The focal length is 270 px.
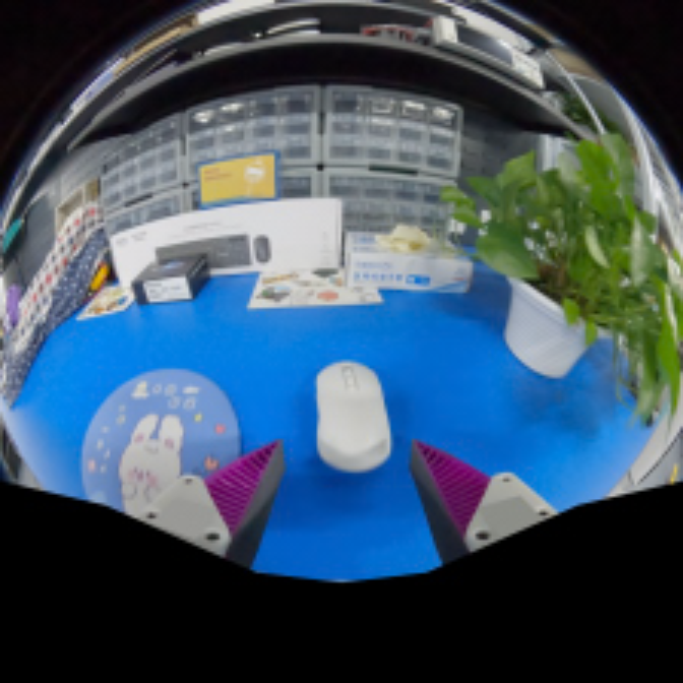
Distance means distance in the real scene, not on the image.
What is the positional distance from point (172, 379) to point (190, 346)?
0.066 meters

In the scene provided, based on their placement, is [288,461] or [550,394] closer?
[288,461]

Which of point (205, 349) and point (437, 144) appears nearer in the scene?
point (205, 349)

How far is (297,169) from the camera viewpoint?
1.405 feet

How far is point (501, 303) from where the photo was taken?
43.4cm

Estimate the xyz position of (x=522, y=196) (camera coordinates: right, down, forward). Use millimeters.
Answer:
(231, -184, 242)

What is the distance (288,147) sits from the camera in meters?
0.398

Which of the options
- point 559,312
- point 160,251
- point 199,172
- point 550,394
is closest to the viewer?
point 559,312

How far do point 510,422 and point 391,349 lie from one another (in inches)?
6.67

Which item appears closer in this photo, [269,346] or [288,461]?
[288,461]

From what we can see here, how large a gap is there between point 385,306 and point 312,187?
0.909 ft

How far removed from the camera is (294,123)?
1.197 ft

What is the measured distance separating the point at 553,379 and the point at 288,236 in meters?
0.490

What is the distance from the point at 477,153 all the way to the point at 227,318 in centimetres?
73.7

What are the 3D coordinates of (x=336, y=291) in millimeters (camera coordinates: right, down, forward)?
(-8, -81, 432)

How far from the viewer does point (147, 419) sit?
0.217m

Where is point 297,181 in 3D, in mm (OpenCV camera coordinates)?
(-86, -306, 444)

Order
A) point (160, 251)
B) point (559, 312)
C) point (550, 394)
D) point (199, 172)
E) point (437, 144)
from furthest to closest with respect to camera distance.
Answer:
point (160, 251), point (437, 144), point (199, 172), point (550, 394), point (559, 312)

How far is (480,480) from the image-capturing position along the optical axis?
0.092m

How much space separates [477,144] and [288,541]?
0.869m

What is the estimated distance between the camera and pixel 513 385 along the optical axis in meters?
0.276

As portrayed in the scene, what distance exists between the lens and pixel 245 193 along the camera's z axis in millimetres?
392

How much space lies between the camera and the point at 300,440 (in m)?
0.224
